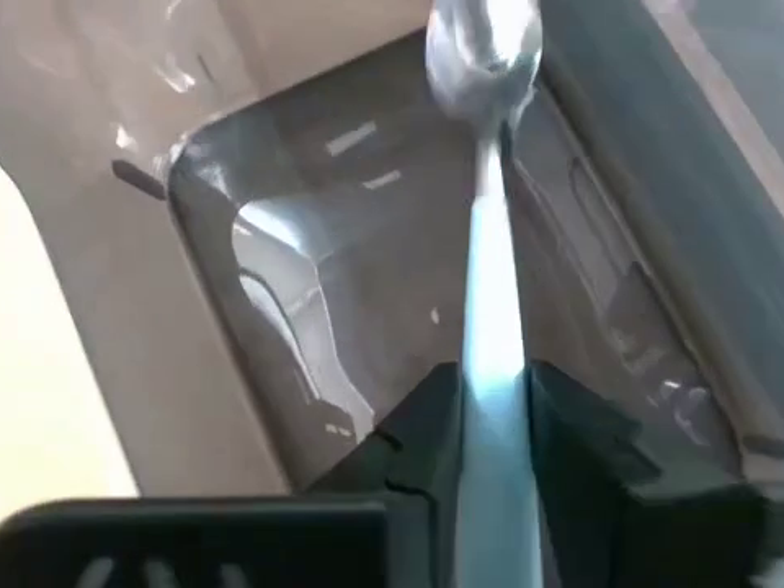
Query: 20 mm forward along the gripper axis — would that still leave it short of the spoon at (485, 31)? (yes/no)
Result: yes
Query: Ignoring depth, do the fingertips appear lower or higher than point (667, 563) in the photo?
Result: higher
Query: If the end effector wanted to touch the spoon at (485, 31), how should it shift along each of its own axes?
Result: 2 mm left, then 69 mm up, then 38 mm forward
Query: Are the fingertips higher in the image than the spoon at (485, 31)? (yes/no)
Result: no
